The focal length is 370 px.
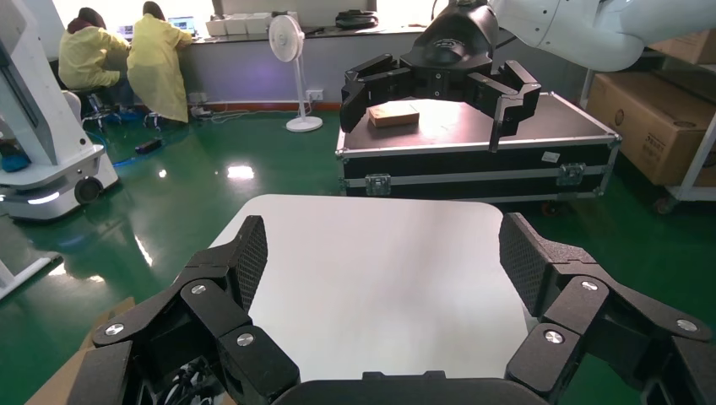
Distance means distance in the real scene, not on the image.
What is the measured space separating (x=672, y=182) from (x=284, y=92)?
9.926 ft

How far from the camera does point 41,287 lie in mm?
1656

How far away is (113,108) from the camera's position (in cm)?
365.1

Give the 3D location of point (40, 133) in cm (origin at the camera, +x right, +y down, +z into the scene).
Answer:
(-179.5, -41.4, 204.9)

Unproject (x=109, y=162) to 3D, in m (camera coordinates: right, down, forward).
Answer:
(-1.659, -0.297, 2.421)

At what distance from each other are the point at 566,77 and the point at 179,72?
3.364m

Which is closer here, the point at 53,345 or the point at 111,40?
the point at 53,345

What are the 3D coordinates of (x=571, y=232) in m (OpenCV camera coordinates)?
(1.064, 0.128, 1.832)

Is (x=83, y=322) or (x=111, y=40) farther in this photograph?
(x=111, y=40)

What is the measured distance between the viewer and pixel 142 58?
10.303ft

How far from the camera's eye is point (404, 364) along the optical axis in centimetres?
48.8

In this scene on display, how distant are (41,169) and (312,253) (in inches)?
88.89

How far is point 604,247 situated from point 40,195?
2.994 meters

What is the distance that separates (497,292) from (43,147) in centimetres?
256.7

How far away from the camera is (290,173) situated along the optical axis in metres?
2.600

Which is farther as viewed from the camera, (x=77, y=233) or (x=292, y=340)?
(x=77, y=233)

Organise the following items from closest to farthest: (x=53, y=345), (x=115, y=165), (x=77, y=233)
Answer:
(x=53, y=345)
(x=77, y=233)
(x=115, y=165)

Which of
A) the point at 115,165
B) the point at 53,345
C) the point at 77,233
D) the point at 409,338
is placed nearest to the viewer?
the point at 409,338

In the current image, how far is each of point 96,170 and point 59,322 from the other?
1.191 metres

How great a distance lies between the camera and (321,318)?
1.839ft

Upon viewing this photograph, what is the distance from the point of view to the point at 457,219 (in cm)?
75.6

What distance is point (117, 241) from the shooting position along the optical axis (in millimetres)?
1929

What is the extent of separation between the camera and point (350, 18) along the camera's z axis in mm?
3164
